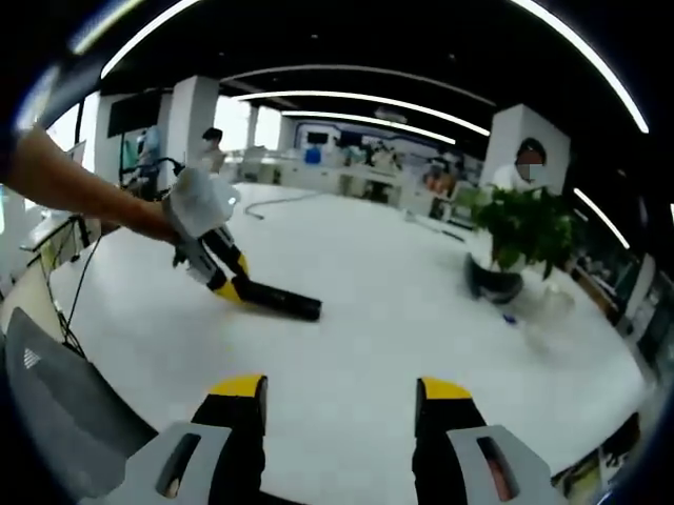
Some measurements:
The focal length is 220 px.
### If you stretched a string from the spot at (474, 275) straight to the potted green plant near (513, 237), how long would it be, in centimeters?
Just about 14.8 cm.

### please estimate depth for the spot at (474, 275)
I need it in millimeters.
453 mm or so.

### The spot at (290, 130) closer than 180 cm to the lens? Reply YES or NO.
NO

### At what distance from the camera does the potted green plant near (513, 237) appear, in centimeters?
Roughly 41.8 cm from the viewpoint.

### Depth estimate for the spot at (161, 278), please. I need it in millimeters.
339 mm.

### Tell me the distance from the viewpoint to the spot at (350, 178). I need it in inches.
I'd estimate 113.3 in.

